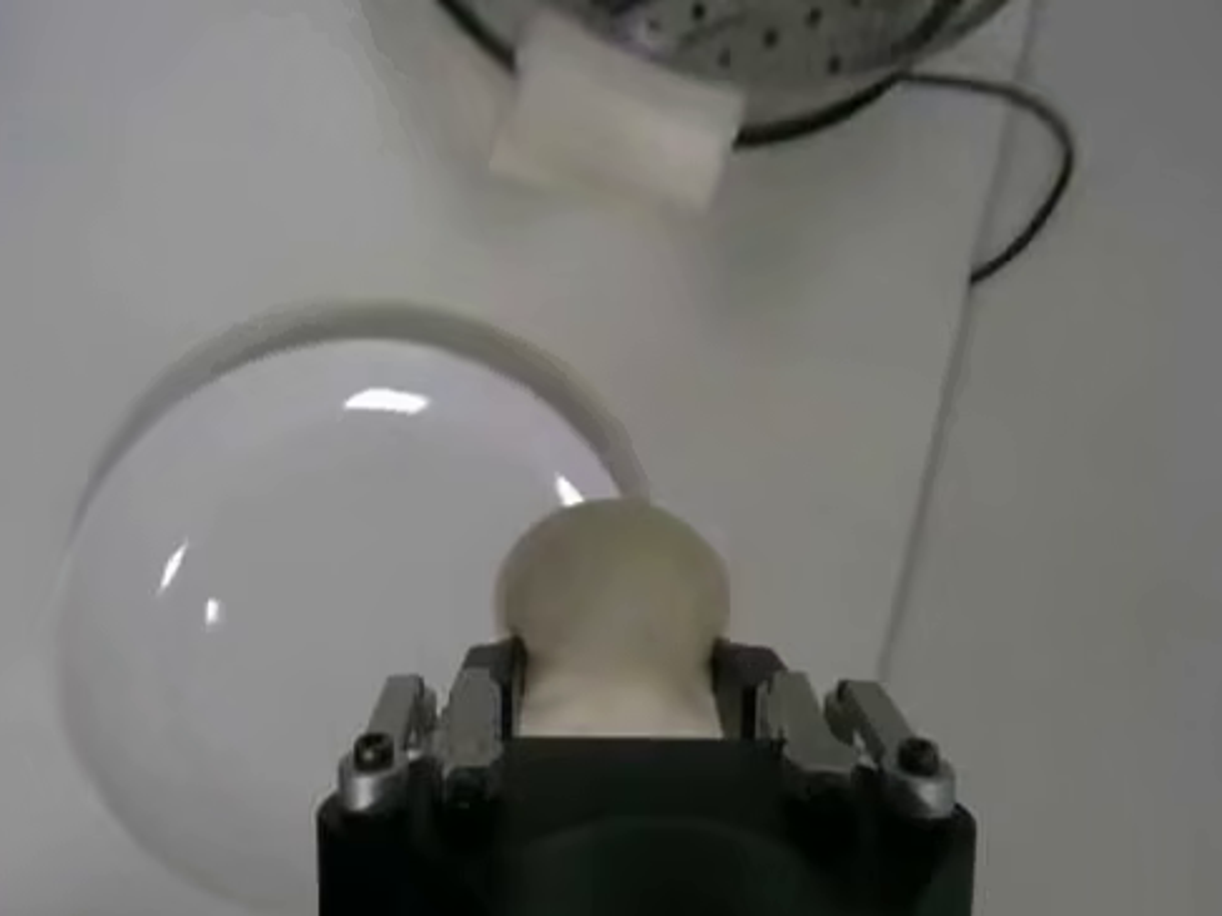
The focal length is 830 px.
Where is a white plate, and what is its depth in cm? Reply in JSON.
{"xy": [337, 463], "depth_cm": 45.4}
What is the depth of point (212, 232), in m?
0.441
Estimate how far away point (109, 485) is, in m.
0.411
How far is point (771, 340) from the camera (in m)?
0.525
